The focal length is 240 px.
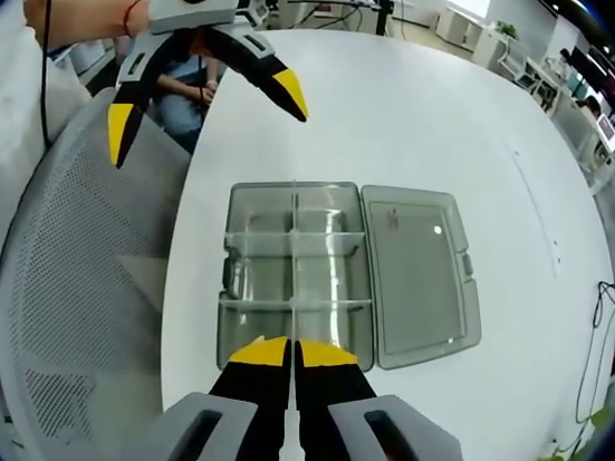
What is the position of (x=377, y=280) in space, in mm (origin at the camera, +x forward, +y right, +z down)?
(188, 59, 42)

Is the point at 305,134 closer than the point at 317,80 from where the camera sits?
Yes

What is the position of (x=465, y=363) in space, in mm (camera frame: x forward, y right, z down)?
(179, 171, 139)

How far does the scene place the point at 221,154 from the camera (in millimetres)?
279

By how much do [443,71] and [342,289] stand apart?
0.61m

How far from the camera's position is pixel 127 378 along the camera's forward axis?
14.3cm

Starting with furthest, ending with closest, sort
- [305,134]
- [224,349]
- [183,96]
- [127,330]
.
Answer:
[183,96] > [305,134] > [127,330] > [224,349]

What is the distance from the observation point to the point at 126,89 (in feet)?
0.37

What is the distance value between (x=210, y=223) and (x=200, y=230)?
13 mm

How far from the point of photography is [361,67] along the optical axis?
393mm

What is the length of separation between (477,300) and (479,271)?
0.201 ft

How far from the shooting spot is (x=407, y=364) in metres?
0.15

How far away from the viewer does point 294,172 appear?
0.27m

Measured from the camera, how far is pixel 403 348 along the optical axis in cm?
16.6

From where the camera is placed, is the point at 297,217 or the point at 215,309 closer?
the point at 215,309

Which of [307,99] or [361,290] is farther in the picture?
[307,99]

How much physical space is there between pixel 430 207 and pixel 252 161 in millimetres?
211

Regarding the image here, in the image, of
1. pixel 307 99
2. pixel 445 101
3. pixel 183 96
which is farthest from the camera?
pixel 183 96

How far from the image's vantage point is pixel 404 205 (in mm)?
223

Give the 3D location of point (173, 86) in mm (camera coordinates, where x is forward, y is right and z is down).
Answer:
(714, -532, -592)

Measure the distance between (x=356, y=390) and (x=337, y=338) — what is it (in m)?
0.14

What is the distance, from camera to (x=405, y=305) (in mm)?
184

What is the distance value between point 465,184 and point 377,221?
0.18 m
